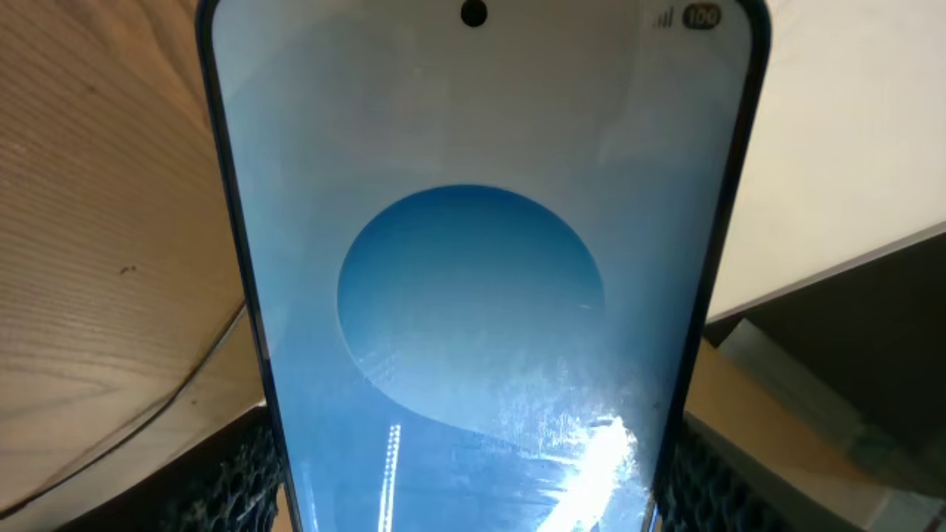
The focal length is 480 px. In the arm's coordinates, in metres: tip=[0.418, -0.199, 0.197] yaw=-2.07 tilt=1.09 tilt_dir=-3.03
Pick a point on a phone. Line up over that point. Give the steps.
Phone: pixel (481, 148)
Spot straight below the gripper: (471, 436)
Error right in the image ≈ 0.033 m
Error up in the image ≈ 0.036 m
Image right, in the arm's axes = (cos(yaw), sin(yaw)) = (cos(-2.07), sin(-2.07)) = (-0.479, -0.878)
Image up, in the arm's axes = (-sin(yaw), cos(yaw)) = (0.878, -0.479)
Move = error right × image right + error up × image up = 0.033 × (-0.479, -0.878) + 0.036 × (0.878, -0.479) = (0.016, -0.046) m
New position = tip + move = (0.418, -0.199) + (0.016, -0.046) = (0.434, -0.245) m
Length of the move = √(0.016² + (-0.046)²) = 0.049 m
Already lined up (within 0.02 m)? 0.049 ≥ 0.02, so no
